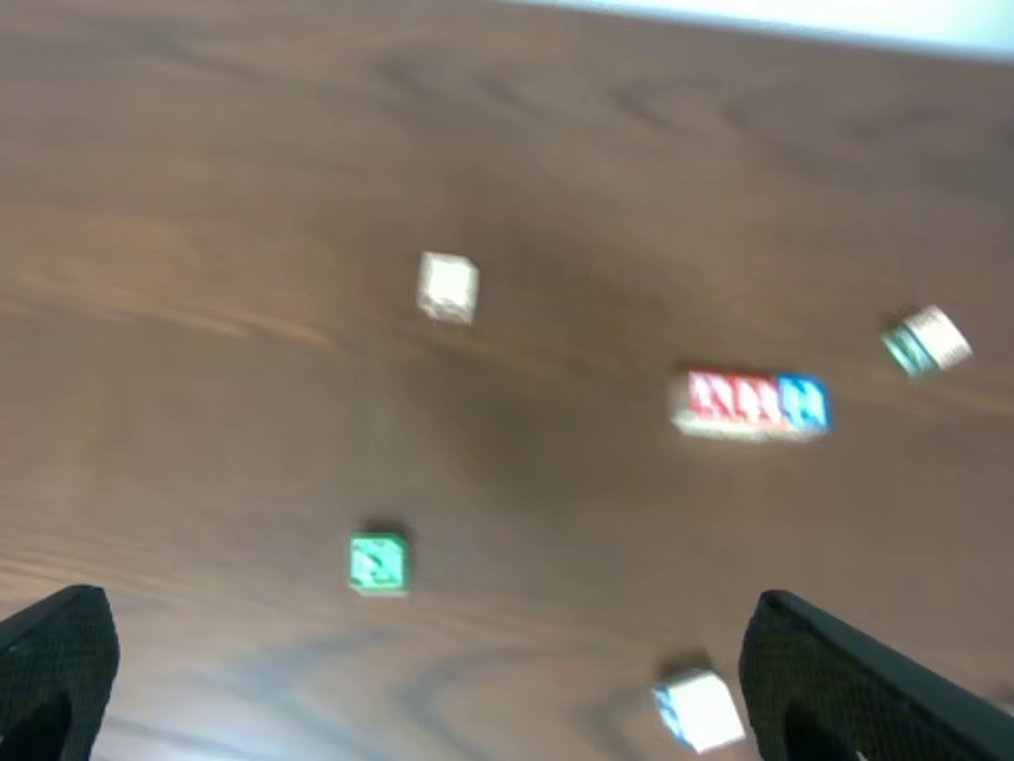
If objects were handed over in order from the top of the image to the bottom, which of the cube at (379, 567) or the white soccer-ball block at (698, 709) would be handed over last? the white soccer-ball block
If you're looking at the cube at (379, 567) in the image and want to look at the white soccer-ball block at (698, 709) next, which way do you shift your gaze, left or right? right
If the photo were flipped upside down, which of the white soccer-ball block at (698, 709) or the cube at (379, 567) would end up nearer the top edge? the white soccer-ball block
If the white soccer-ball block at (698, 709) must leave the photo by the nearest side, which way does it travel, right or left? right
